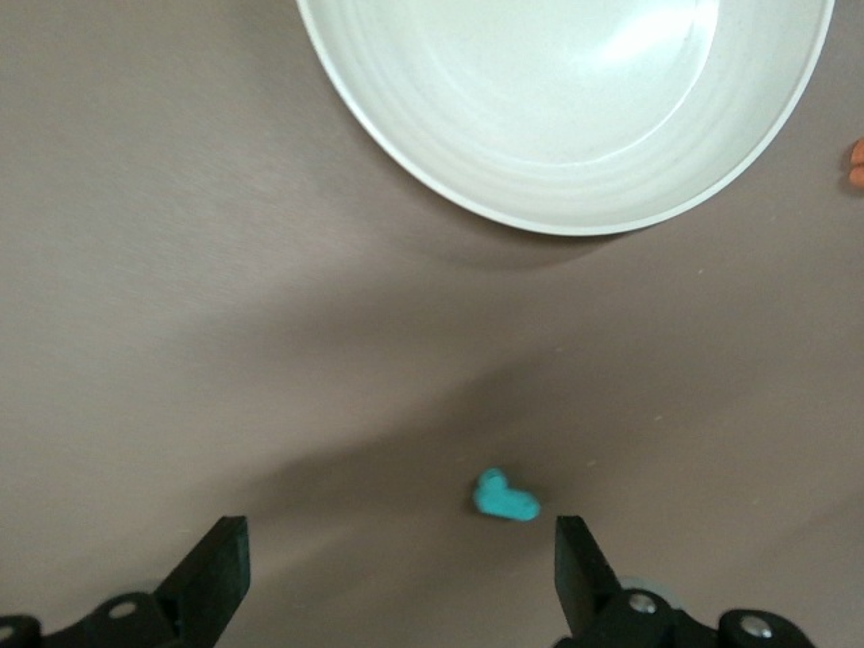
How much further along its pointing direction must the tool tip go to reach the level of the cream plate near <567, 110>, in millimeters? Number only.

54

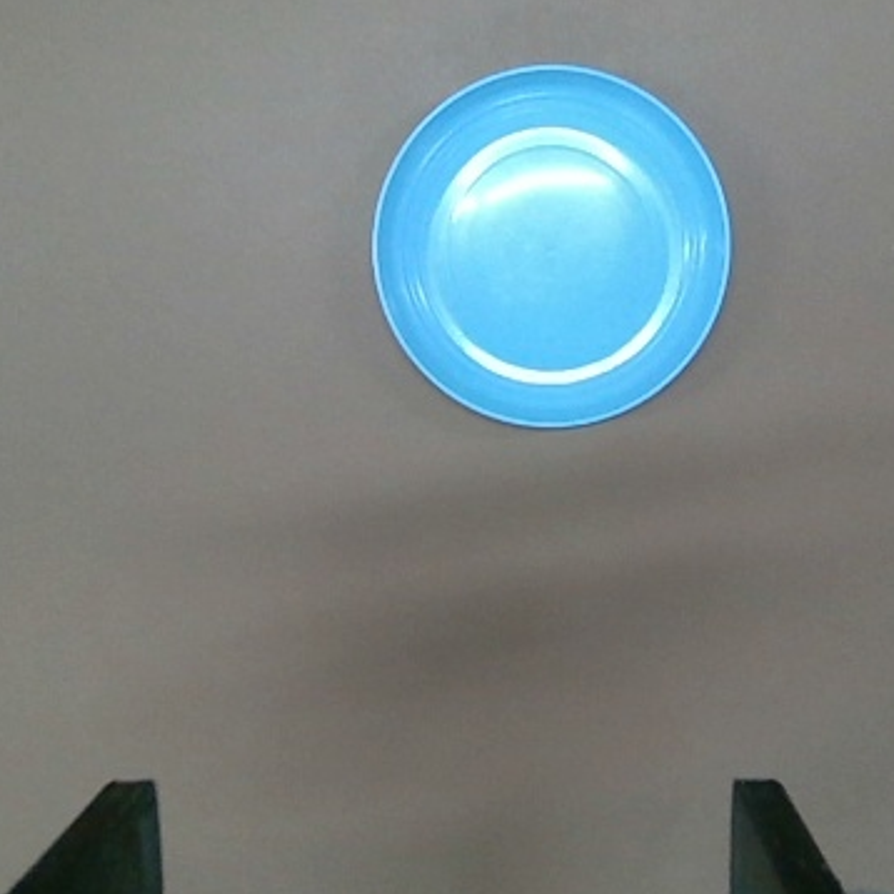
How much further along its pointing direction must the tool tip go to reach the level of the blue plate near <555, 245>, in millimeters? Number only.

403

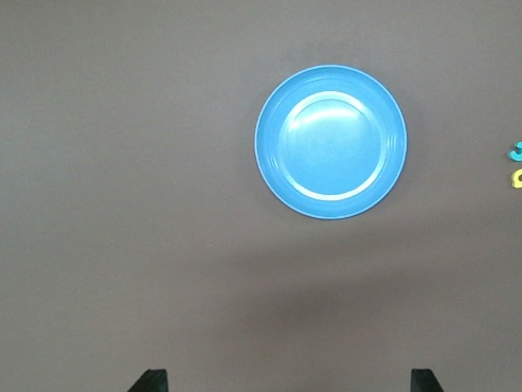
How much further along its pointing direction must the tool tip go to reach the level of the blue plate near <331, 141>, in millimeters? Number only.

401

